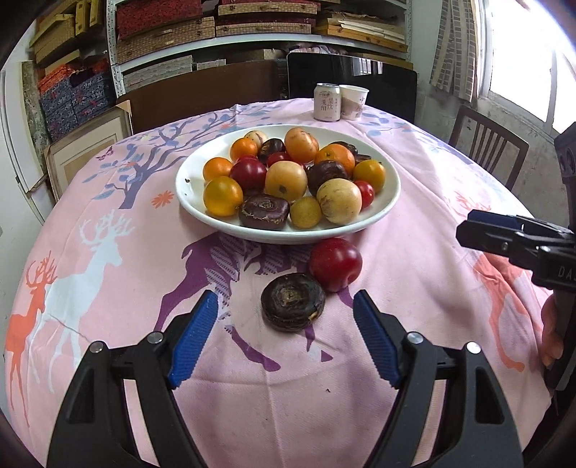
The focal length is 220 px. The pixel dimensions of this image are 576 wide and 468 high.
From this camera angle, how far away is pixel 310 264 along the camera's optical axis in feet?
0.52

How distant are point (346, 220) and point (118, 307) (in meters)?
0.21

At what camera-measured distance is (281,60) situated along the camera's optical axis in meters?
0.93

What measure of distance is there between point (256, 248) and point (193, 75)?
1.16 metres

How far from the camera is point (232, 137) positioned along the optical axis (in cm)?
30.7

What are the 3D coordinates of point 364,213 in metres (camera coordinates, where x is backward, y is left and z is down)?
(-0.207, -0.078, -0.023)

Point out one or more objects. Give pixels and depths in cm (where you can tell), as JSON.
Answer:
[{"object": "paper cup", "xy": [354, 102], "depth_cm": 43.4}, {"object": "wooden chair", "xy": [486, 144]}, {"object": "drink can", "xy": [327, 102], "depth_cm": 43.0}, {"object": "red plum", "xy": [336, 264], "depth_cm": 14.6}, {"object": "dark water chestnut", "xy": [292, 306]}, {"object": "white plate", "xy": [196, 211]}]

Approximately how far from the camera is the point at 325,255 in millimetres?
149

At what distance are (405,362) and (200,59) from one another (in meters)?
1.42

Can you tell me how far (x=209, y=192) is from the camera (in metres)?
0.19

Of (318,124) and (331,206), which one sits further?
(318,124)

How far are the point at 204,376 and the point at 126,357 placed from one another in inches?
2.79

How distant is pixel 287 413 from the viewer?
0.10 meters

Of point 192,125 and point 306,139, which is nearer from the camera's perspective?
point 306,139

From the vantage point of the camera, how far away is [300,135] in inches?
8.85

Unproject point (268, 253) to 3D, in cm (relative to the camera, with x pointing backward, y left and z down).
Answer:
(-19.1, 1.4, 1.4)

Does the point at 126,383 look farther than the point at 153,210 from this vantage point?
No

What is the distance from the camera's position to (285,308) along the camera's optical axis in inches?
5.31
